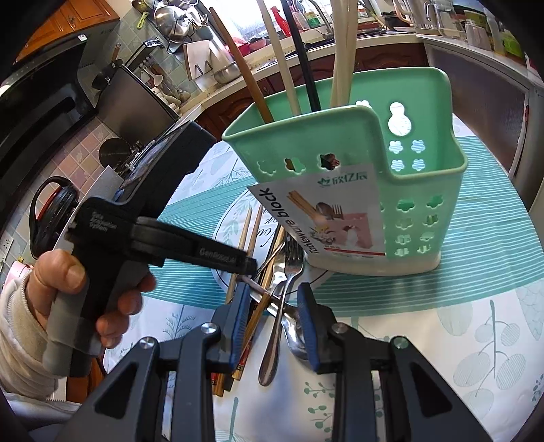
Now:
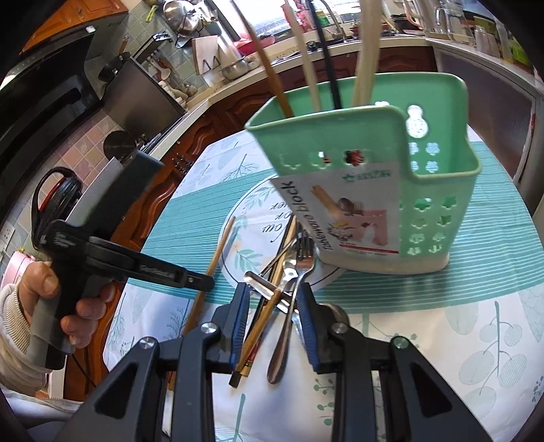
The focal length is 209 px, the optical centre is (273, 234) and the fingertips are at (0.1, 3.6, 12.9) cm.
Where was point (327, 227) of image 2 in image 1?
[309, 231]
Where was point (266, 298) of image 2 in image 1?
[256, 301]
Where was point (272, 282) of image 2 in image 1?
[262, 285]
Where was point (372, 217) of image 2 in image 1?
[353, 220]
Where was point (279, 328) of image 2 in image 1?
[269, 331]
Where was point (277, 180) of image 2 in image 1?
[255, 187]
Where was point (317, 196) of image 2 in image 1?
[294, 201]
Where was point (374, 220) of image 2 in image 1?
[355, 223]
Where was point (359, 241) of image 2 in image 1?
[343, 244]
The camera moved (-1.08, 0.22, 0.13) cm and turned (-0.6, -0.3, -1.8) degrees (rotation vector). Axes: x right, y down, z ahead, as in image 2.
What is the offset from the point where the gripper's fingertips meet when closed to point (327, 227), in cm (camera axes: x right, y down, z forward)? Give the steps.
In image 1: (309, 231)
Lens distortion: small
Corrected for the turn = (309, 231) rotated by (0.6, 0.3, 1.8) degrees = (310, 230)
Disparity in x = 310 - 327 = -17 px
Pixels from centre = 310 - 273 = 37 px
Depth = (focal length * move right - pixels from centre * move ahead) / disparity = (209 * (-1.08) - 37 * 0.13) / (-17) = (-225.72 - 4.81) / (-17) = -230.53 / (-17) = 13.6 cm
Right of the camera = (x - centre x) * depth / focal length = (327 - 273) * 13.6 / 209 = 3.5 cm
Down from the camera = (y - centre y) * depth / focal length = (227 - 234) * 13.6 / 209 = -0.5 cm
Offset = (right, down, depth) - fingertips = (3.5, -0.5, 13.6) - (0.1, 3.6, 12.9) = (3.4, -4.1, 0.7) cm
If I closed now, would that point be between the fingertips? no
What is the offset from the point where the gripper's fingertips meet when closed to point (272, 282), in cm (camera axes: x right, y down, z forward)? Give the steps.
In image 1: (262, 285)
Lens distortion: too large to triangulate
Depth ≈ 20.6 cm
Right of the camera = (x - centre x) * depth / focal length = (272 - 273) * 20.6 / 209 = -0.1 cm
Down from the camera = (y - centre y) * depth / focal length = (282 - 234) * 20.6 / 209 = 4.7 cm
Offset = (right, down, depth) - fingertips = (-0.1, 4.7, 20.6) - (0.1, 3.6, 12.9) = (-0.2, 1.1, 7.7) cm
If I closed now, would that point be between the fingertips? no
